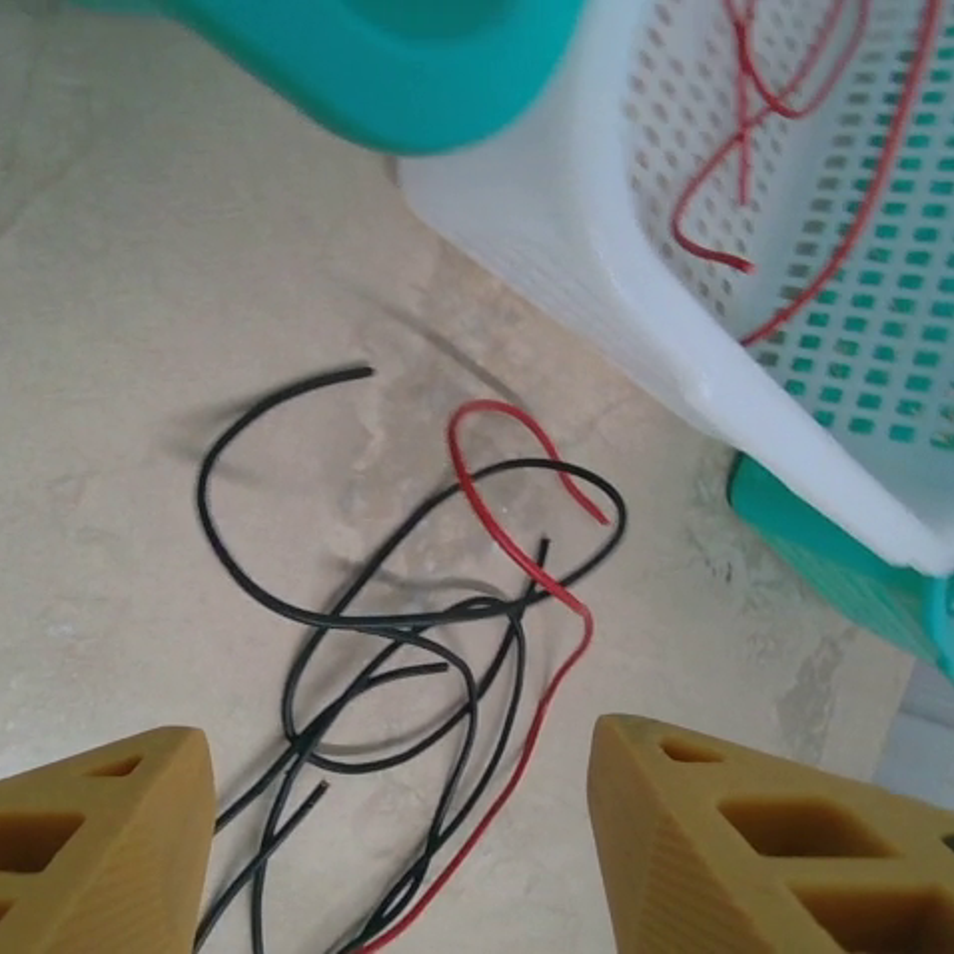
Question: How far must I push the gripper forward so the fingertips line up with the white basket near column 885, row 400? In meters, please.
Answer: 0.215 meters

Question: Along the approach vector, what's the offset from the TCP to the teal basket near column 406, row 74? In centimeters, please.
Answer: 4.0 centimeters

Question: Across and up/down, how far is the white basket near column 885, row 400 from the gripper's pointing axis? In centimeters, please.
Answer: 19.2 centimeters to the right / 3.6 centimeters down

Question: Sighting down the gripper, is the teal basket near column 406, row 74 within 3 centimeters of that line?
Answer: no

